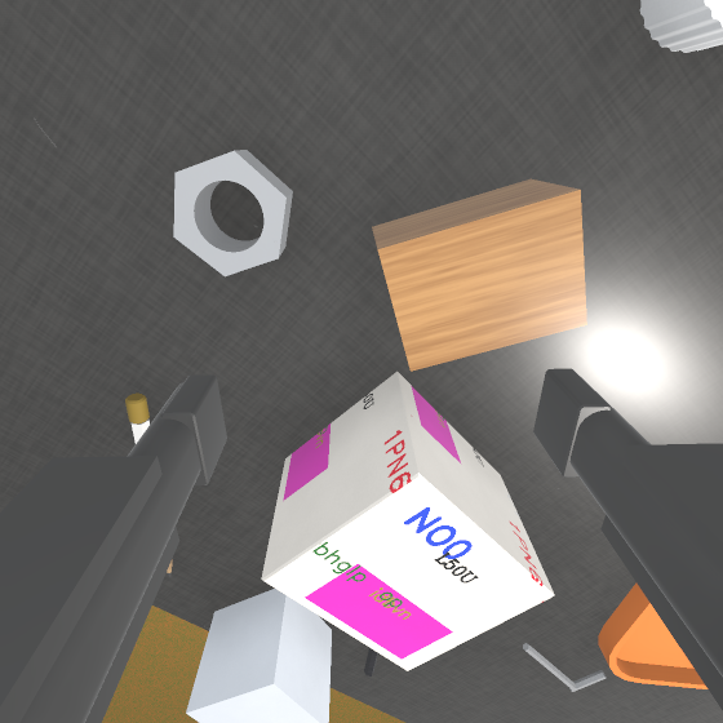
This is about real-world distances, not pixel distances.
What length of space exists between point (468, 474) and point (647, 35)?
0.580ft

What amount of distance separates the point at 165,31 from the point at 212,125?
0.03m

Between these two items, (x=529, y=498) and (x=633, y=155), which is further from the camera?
(x=529, y=498)

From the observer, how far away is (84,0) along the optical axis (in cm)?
14.2

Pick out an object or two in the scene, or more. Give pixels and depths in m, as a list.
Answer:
- block [486,271]: 0.145 m
- box [400,531]: 0.156 m
- hex key [560,675]: 0.329 m
- nut [204,226]: 0.163 m

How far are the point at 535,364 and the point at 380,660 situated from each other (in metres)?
0.26

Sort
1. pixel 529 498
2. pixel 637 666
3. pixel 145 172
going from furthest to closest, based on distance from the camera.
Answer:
pixel 637 666
pixel 529 498
pixel 145 172

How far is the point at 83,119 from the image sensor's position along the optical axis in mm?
158

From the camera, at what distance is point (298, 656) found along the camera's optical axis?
256 millimetres

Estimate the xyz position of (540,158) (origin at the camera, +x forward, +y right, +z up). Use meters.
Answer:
(0.167, 0.070, 0.079)

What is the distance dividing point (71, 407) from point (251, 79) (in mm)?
173

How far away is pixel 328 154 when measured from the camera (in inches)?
6.49

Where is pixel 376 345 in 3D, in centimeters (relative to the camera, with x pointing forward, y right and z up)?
(20.2, 0.7, 0.8)

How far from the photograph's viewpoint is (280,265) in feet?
0.60

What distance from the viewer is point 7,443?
0.730ft

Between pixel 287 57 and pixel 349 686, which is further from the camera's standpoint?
pixel 349 686

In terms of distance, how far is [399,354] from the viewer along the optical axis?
0.672 feet

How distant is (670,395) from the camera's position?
22.0 cm
